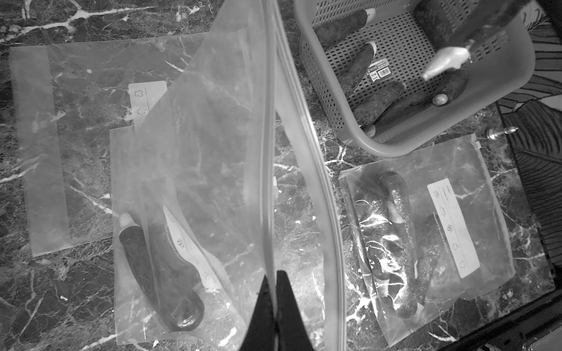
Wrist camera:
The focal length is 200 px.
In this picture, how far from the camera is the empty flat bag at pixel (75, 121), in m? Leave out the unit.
0.274
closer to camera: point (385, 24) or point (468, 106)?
point (468, 106)
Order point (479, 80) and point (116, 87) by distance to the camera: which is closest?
point (116, 87)
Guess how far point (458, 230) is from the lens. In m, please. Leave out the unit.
0.325
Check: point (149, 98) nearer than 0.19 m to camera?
Nope.
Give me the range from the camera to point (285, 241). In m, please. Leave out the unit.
0.307
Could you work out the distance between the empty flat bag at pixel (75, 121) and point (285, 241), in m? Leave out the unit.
0.341
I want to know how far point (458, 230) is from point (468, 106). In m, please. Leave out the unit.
0.185
